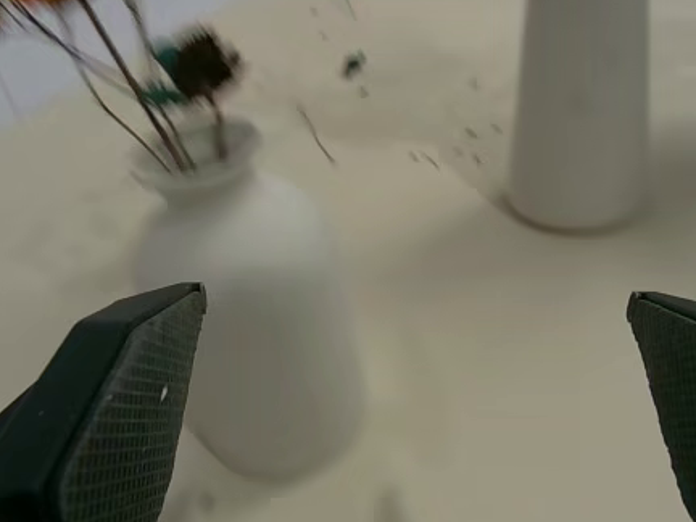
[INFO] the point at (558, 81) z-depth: 32 centimeters
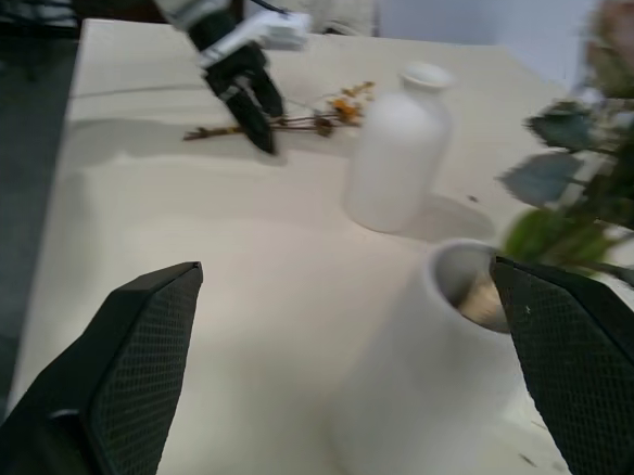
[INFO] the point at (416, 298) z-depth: 18 centimeters
